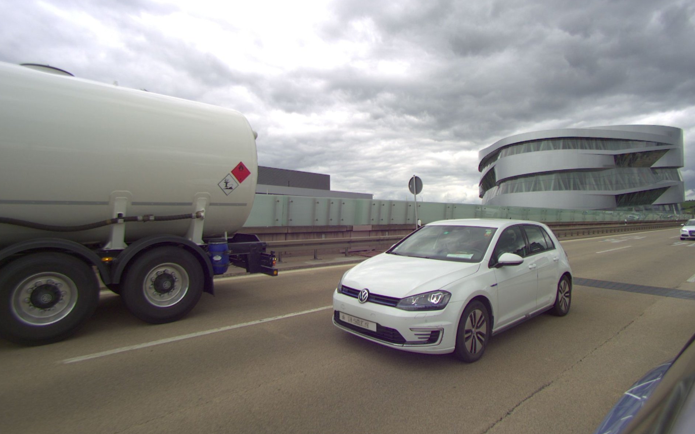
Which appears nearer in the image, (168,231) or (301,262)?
(168,231)

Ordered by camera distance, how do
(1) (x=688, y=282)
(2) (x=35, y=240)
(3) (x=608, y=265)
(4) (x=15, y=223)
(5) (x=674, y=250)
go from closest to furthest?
(4) (x=15, y=223)
(2) (x=35, y=240)
(1) (x=688, y=282)
(3) (x=608, y=265)
(5) (x=674, y=250)

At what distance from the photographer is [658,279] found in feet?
27.6

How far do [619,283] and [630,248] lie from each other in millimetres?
10705

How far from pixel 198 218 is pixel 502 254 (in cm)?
447

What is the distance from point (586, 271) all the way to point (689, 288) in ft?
7.03

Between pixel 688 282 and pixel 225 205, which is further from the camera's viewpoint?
pixel 688 282

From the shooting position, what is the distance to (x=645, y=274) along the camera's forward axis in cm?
928

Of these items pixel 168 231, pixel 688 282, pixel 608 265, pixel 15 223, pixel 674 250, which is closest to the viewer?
pixel 15 223

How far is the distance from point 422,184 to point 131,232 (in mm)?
11734

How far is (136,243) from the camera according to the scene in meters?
5.24

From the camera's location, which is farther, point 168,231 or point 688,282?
point 688,282

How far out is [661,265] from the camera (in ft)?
36.0

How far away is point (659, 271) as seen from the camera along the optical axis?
968 centimetres

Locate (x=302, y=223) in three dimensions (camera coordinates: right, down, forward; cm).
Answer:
(-157, 22, 1268)

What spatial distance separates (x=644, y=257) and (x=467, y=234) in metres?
11.3

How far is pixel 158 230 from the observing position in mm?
5568

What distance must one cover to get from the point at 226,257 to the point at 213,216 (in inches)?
26.1

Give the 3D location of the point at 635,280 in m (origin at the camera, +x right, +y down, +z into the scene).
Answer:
(6.55, 1.38, 8.38)

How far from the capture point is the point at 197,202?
18.1 feet

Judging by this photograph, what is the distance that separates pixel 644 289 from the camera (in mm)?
7333

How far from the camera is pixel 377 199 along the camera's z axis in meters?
14.9

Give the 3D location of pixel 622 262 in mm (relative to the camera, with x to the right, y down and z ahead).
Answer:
(8731, 1383, 11682)
